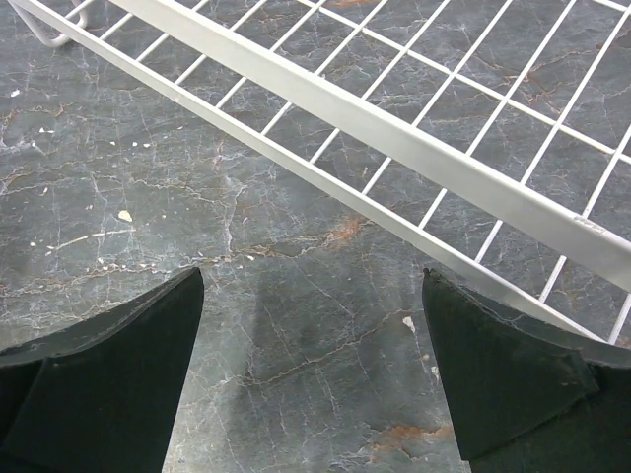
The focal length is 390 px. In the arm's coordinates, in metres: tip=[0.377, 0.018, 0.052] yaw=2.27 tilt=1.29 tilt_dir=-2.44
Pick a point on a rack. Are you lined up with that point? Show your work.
Rack: pixel (394, 128)
Where the gripper would land if it went straight down: (312, 307)
Error right in the image ≈ 0.022 m
Error up in the image ≈ 0.018 m
Image right, in the arm's axes = (cos(yaw), sin(yaw)) = (cos(2.27), sin(2.27)) = (-0.644, 0.765)
Image up, in the arm's axes = (-sin(yaw), cos(yaw)) = (-0.765, -0.644)
Move = error right * image right + error up * image up = 0.022 * (-0.644, 0.765) + 0.018 * (-0.765, -0.644) = (-0.028, 0.005) m
New position = tip + move = (0.377, 0.018) + (-0.028, 0.005) = (0.349, 0.023) m
Distance to move = sqrt((-0.028)^2 + 0.005^2) = 0.028 m
Lined up (within 0.02 m)? 0.028 >= 0.02, so no
